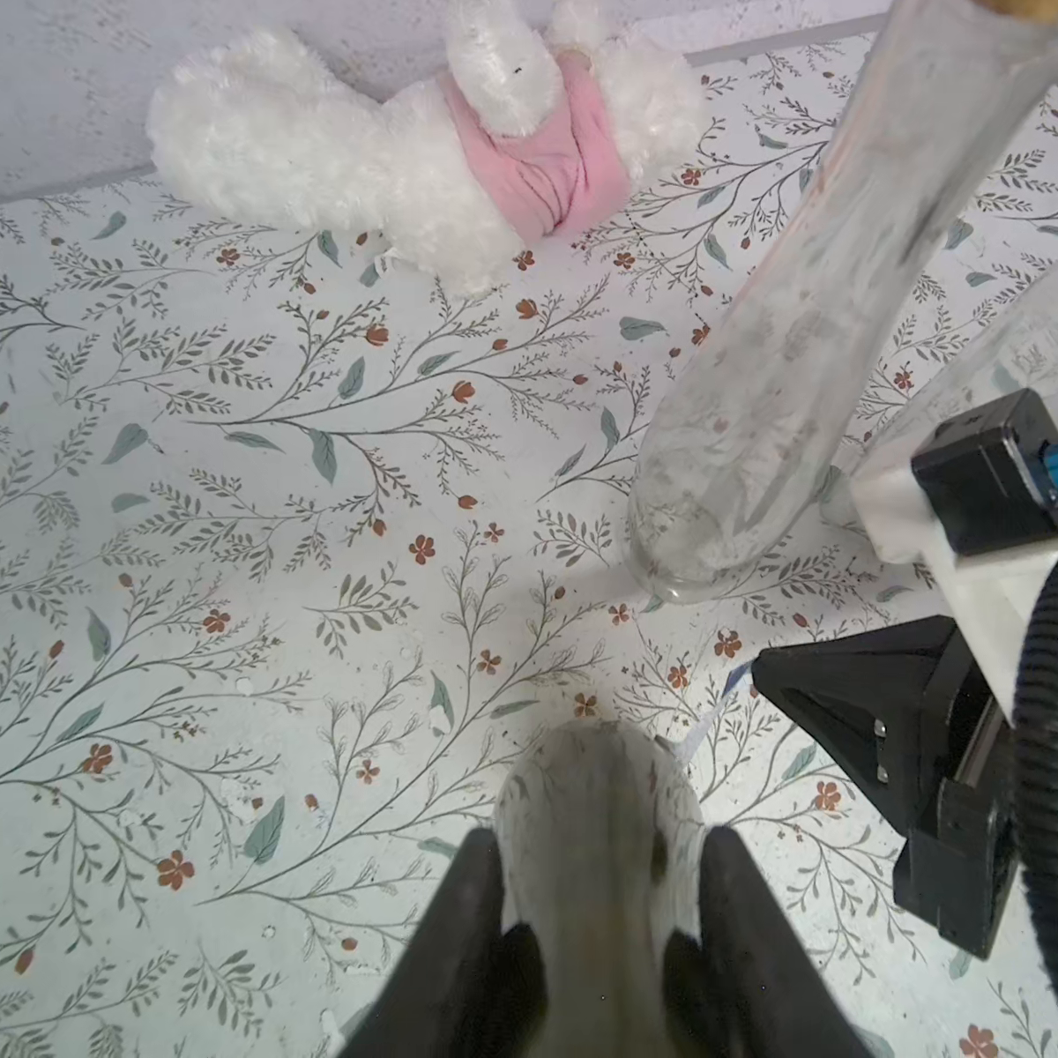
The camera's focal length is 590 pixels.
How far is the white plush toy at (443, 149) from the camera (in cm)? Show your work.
True span ≈ 29.9 cm
Edges: (179, 192), (705, 107)
Span in the image = sqrt((705 - 179)^2 + (192 - 107)^2) = 533 px
Distance from the camera = focal length * true span / span in the image = 590 * 29.9 / 533 = 33.1 cm
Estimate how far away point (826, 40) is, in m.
0.501
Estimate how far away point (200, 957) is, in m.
0.304
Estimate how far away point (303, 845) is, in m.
0.320
